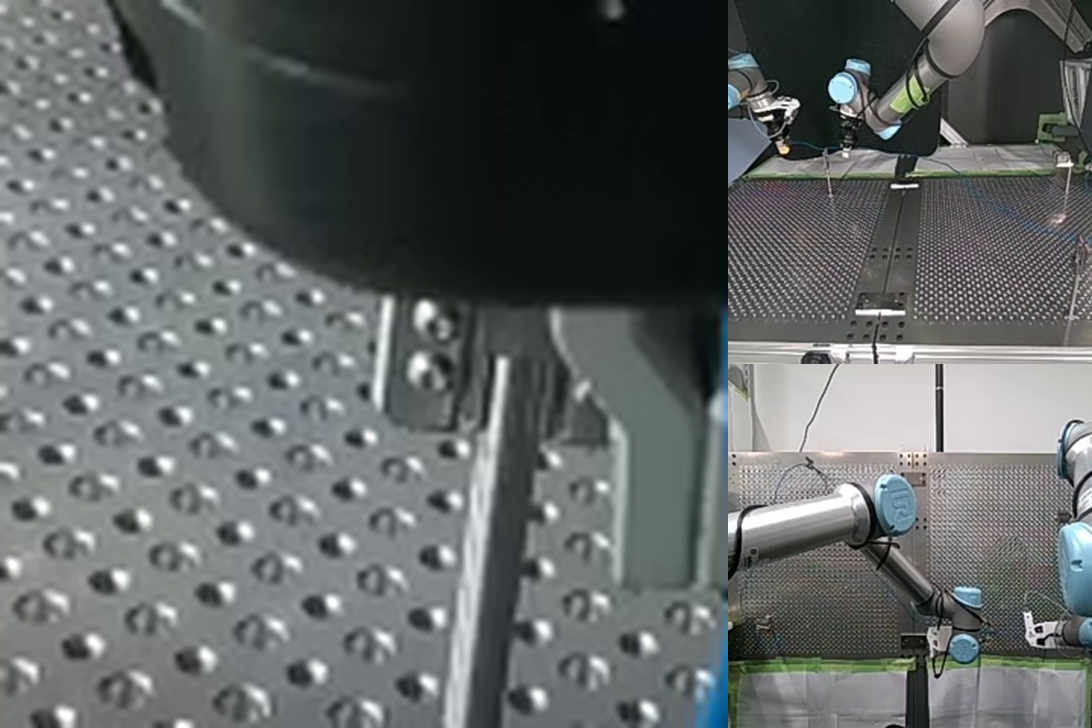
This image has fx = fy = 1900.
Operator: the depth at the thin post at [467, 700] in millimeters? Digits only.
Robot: 246
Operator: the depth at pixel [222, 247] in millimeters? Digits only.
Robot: 482
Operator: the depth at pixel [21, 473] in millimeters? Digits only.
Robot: 391
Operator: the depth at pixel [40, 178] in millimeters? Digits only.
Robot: 511
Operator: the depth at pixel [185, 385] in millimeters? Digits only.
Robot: 426
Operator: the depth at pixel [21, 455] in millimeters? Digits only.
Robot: 397
